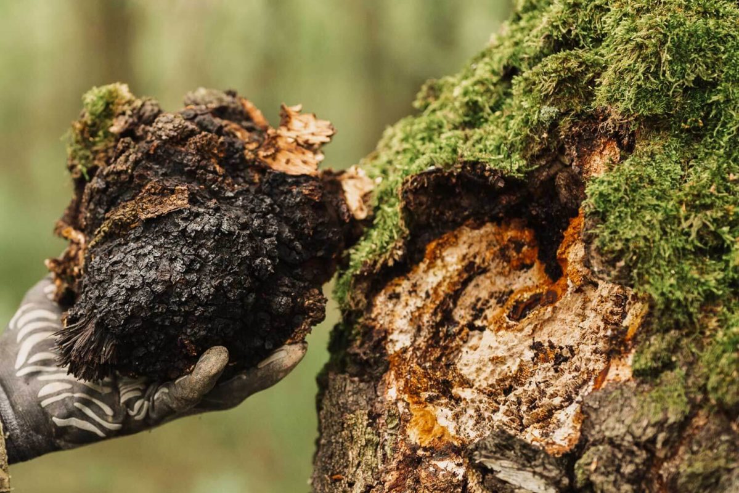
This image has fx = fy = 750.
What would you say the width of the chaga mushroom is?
19.1 cm
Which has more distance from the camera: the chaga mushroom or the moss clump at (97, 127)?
The moss clump
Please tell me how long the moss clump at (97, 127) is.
6.3 cm
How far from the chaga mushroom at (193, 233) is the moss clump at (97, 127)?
12.6 cm
